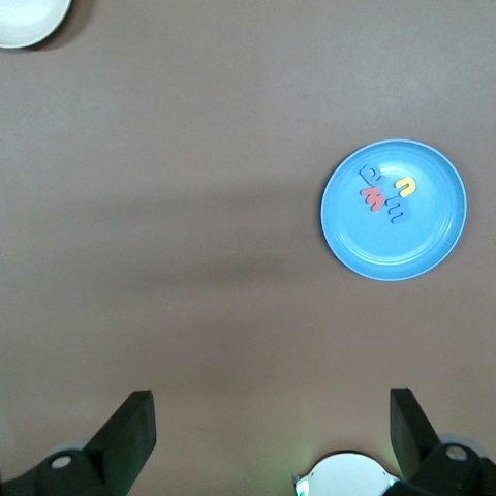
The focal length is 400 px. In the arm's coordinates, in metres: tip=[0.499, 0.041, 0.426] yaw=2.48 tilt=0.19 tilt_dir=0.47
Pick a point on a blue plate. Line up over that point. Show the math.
Blue plate: pixel (395, 202)
Spot straight below the gripper: (313, 206)
Gap right in the image ~ 0.114 m
Gap up in the image ~ 0.008 m
Image right, in the arm's axes = (cos(yaw), sin(yaw)) = (cos(2.48), sin(2.48)) = (-0.789, 0.614)
Image up, in the arm's axes = (-sin(yaw), cos(yaw)) = (-0.614, -0.789)
Move = gap right * image right + gap up * image up = 0.114 * (-0.789, 0.614) + 0.008 * (-0.614, -0.789) = (-0.095, 0.064) m
Target = tip + move = (0.499, 0.041) + (-0.095, 0.064) = (0.404, 0.105) m
Length of the move = sqrt((-0.095)**2 + 0.064**2) = 0.115 m
Lined up before the move (within 0.02 m)? 0.115 >= 0.02, so no
